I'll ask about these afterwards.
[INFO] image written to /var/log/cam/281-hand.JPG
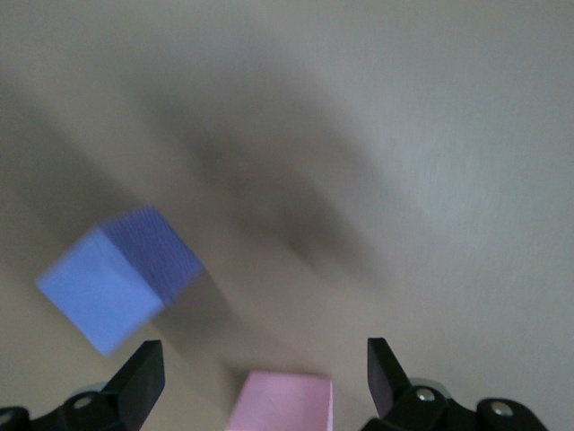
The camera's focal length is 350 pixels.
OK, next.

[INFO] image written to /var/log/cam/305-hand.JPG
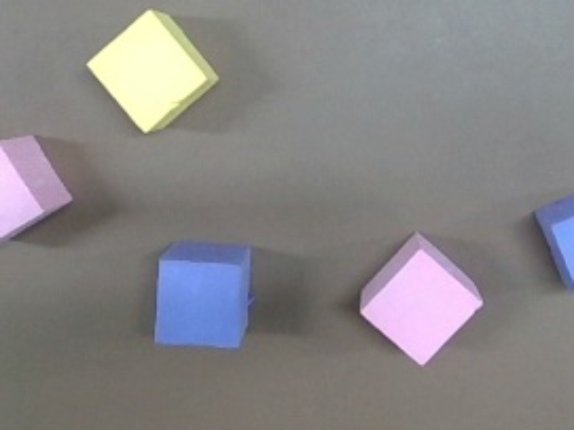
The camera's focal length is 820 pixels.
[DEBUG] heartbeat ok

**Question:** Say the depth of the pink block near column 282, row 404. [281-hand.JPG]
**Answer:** 23.2 cm, roughly.

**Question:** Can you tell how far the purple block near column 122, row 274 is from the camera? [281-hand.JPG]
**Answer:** Estimated at 19.9 cm.

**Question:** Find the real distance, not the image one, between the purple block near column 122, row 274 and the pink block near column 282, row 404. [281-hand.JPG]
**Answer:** Just about 13.5 cm.

